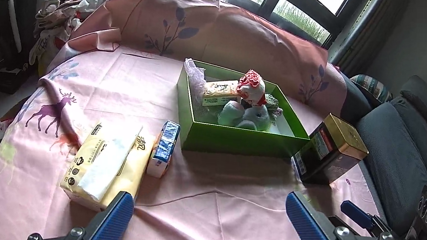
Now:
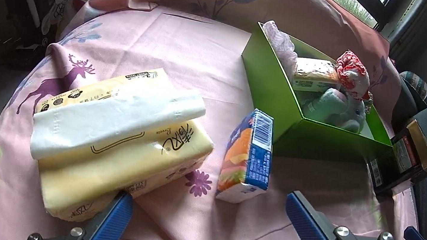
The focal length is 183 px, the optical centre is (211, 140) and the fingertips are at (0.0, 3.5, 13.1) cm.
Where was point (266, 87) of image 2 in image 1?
[184, 106]
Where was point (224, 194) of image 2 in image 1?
[149, 169]
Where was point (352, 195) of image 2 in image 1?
[267, 180]
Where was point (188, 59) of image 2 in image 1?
[137, 91]
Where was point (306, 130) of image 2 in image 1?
[201, 130]
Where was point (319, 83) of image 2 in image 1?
[223, 98]
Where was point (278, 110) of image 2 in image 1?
[186, 121]
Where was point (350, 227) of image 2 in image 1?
[264, 204]
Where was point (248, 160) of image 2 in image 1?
[157, 147]
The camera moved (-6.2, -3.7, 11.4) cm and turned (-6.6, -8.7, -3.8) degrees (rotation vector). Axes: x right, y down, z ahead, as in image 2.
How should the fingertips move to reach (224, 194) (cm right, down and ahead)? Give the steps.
In image 1: (149, 169)
Lens distortion: small
With the camera's turn undone = (149, 169) rotated by (6.6, 8.7, 3.8) degrees = (178, 144)
Parallax in y = 144 - 194 = -50 px
Pixels from centre = 144 - 140 = 4 px
Depth = (focal length * move down - pixels from centre * move ahead) / parallax = (183 * (-3.7) - 4 * 11.4) / (-50) = (-677.1 - 45.6) / (-50) = -722.7 / (-50) = 14.5 cm
Right of the camera = (x - centre x) * depth / focal length = (224 - 211) * 14.5 / 183 = 1.0 cm
Down from the camera = (y - centre y) * depth / focal length = (194 - 140) * 14.5 / 183 = 4.3 cm
Offset = (right, down, depth) - fingertips = (1.0, 4.3, 14.5) - (0.0, 3.5, 13.1) = (1.0, 0.8, 1.4) cm
If I closed now, would that point be between the fingertips? maybe
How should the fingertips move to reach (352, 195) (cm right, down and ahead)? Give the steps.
In image 1: (267, 180)
Lens distortion: too large to triangulate
Depth ~ 21.0 cm
Right of the camera ~ 21.5 cm
Down from the camera ~ 8.4 cm
Offset = (right, down, depth) - fingertips = (21.5, 8.4, 21.0) - (0.0, 3.5, 13.1) = (21.5, 4.9, 7.9) cm
If I closed now, would that point be between the fingertips? no
